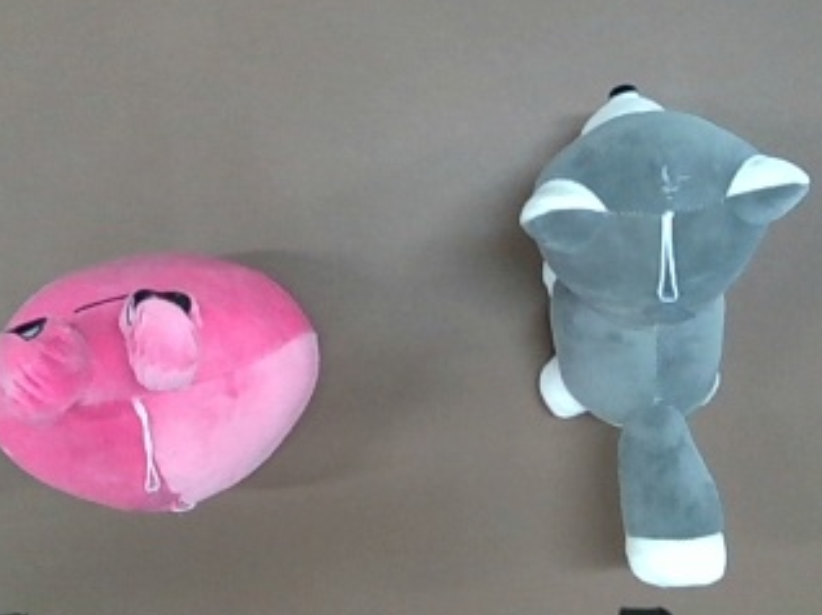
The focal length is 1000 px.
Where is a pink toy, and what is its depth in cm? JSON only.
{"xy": [146, 378], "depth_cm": 47.3}
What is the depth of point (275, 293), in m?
0.58
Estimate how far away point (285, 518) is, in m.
0.66
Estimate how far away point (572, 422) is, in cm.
64.6
